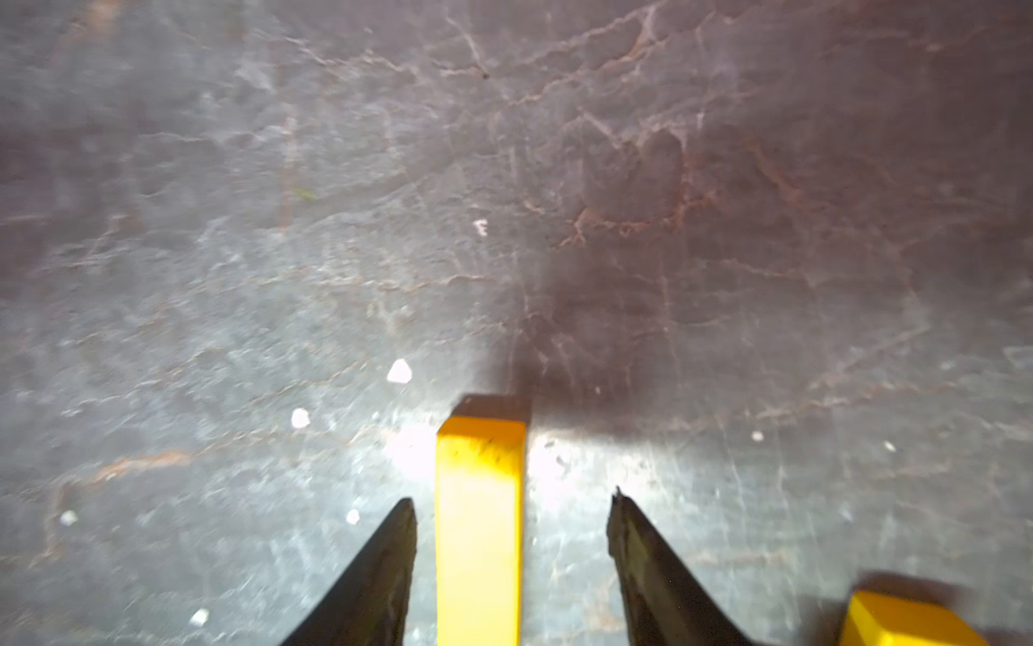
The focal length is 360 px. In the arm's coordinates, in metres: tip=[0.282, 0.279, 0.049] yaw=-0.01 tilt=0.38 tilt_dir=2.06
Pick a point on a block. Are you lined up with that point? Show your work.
Block: at (480, 532)
Where the gripper would land: (528, 467)
Error right in the image: about -0.016 m
Error up in the image: about -0.022 m
Image right, in the arm's axes = (cos(yaw), sin(yaw)) = (cos(-0.01), sin(-0.01)) = (1.000, -0.010)
Image up, in the arm's axes = (-sin(yaw), cos(yaw)) = (0.010, 1.000)
Move = error right * image right + error up * image up = -0.016 * (1.000, -0.010) + (-0.022) * (0.010, 1.000) = (-0.016, -0.022) m
New position = tip + move = (0.282, 0.279) + (-0.016, -0.022) = (0.266, 0.257) m
Distance to move = sqrt((-0.016)^2 + (-0.022)^2) = 0.027 m
Lined up (within 0.02 m)? 0.027 >= 0.02, so no
